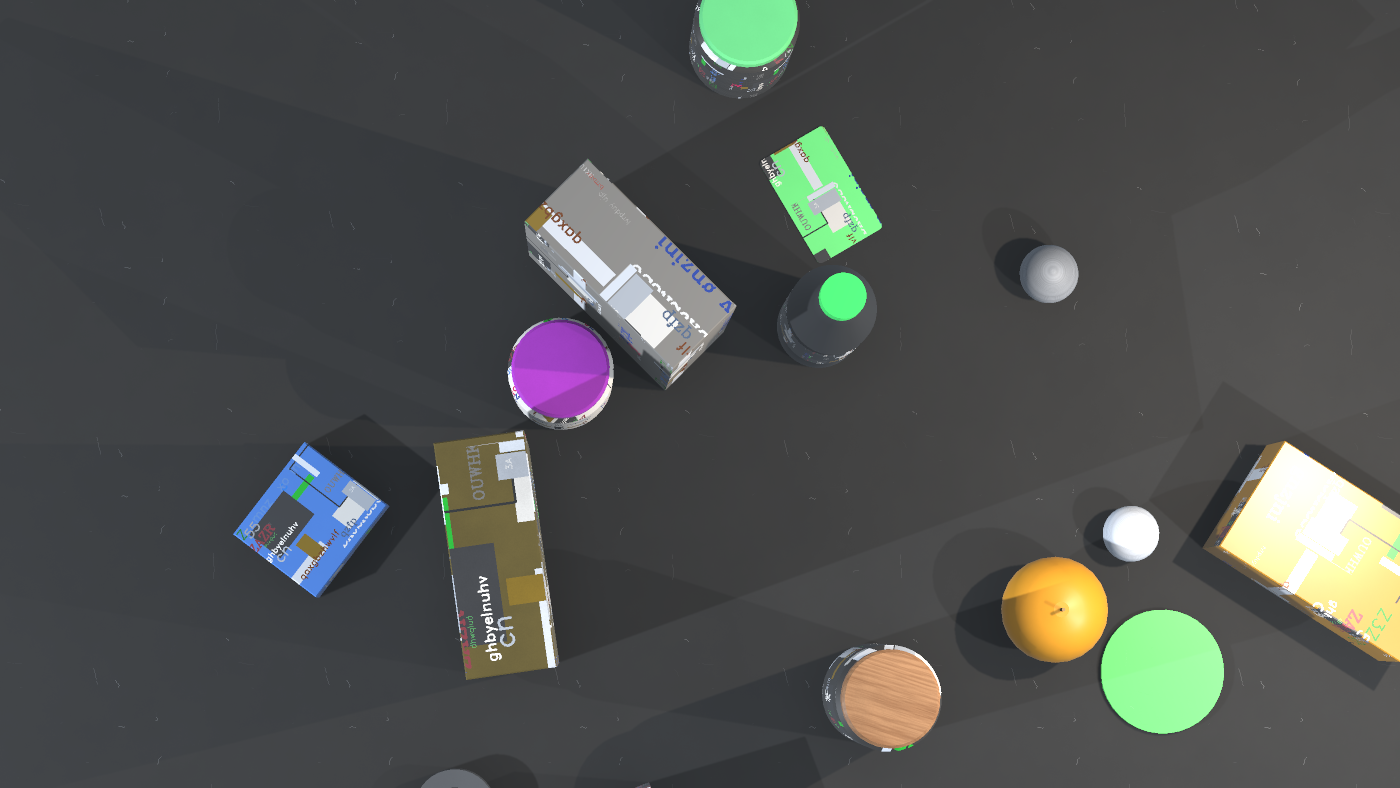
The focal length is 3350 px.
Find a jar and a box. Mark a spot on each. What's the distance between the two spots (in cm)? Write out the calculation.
Jar: at (561, 373), depth ≈ 229.3 cm
Box: at (311, 520), depth ≈ 235.6 cm
Offset across the image ≈ 20.6 cm
Depth offset = 235.6 − 229.3 = 6.3 cm
Total distance = √(offset across the image² + depth offset²) = √(20.6² + 6.3²) = 21.5 cm
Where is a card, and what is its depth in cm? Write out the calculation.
Position in the image: (821, 194)
Edge pixels: (791, 144), (851, 245)
Span in the image = √((851 − 791)² + (245 − 144)²) = 117 px
Physical span ≈ 8.5 cm
Distance = focal length × physical span / span in the image = 3350 × 8.5 / 117 = 243.4 cm
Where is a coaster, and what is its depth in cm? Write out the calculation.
Position in the image: (1162, 671)
Edge pixels: (1101, 671), (1223, 671)
Span in the image = 1223 − 1101 = 122 px
Physical span ≈ 8.8 cm
Distance = focal length × physical span / span in the image = 3350 × 8.8 / 122 = 241.6 cm
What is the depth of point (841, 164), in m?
2.41
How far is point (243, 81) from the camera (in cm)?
240.3
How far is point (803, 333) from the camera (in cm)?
225.8
